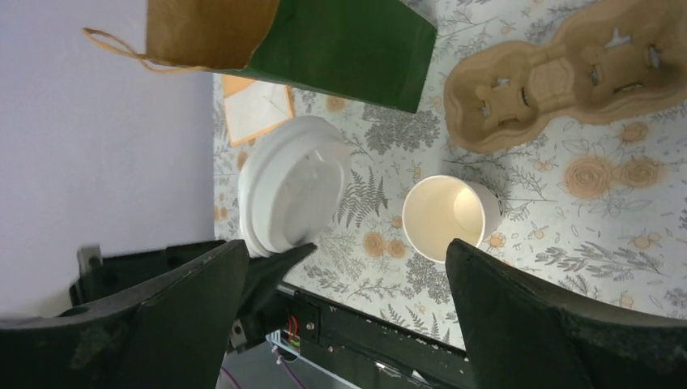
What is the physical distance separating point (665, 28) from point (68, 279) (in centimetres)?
92.3

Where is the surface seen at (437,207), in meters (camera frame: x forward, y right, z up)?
(0.416, 0.107, -0.011)

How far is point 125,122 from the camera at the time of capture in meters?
0.700

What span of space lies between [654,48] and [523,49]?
0.352ft

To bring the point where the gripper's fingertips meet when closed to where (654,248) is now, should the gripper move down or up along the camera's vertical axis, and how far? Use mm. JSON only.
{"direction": "down", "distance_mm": 29}

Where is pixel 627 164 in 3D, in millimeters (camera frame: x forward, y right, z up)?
(338, 274, 34)

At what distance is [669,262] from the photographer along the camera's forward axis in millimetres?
324

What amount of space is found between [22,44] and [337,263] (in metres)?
0.635

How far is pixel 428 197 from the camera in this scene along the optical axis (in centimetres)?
39.3

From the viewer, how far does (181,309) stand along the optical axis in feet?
0.300

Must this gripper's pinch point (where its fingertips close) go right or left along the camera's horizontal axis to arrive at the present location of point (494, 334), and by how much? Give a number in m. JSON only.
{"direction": "right", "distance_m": 0.042}

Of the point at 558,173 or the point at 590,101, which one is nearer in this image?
the point at 590,101

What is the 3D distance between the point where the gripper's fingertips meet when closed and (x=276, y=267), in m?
0.083

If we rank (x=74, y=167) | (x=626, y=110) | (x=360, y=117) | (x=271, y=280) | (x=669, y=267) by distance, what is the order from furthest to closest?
(x=74, y=167), (x=360, y=117), (x=669, y=267), (x=626, y=110), (x=271, y=280)

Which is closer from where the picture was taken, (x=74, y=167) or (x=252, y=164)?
(x=252, y=164)

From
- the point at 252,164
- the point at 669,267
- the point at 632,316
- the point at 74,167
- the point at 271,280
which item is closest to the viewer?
the point at 632,316

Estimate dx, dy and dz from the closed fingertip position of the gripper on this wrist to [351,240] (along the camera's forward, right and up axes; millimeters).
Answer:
(420, 8, -49)

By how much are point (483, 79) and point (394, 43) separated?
0.109 m

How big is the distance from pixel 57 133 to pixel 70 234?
0.613 feet

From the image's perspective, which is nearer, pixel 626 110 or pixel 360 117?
pixel 626 110

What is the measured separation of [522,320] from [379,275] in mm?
464

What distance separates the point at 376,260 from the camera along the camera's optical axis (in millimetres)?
540

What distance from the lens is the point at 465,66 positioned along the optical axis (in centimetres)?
38.1

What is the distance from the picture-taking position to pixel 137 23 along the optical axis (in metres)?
0.696

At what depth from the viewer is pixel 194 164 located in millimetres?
821

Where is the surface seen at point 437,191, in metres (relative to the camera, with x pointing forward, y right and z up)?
(0.397, 0.103, 0.008)

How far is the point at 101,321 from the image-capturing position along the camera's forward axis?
0.205 feet
